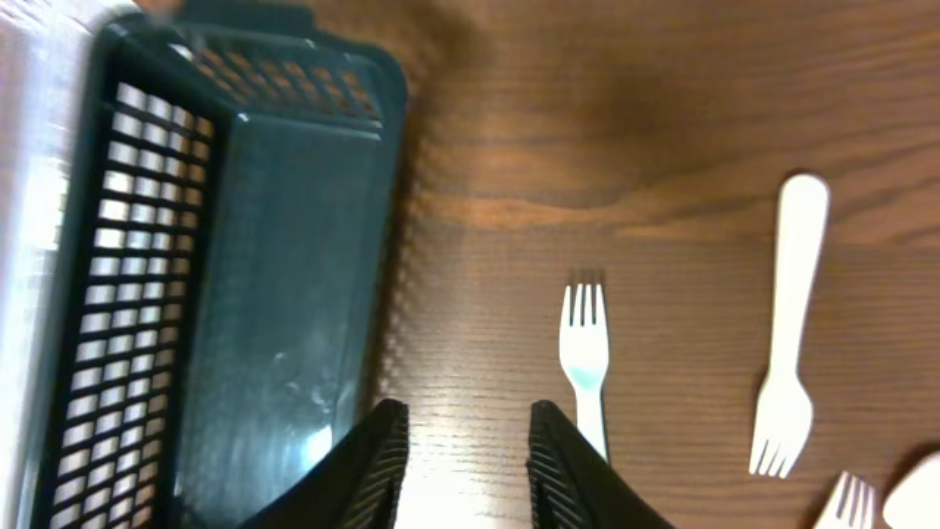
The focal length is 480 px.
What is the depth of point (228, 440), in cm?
26.7
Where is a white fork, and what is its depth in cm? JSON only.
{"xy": [849, 506], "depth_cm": 24.9}
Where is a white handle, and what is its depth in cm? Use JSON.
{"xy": [804, 193], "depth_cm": 24.4}
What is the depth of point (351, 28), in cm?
26.4
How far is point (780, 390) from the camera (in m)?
0.244
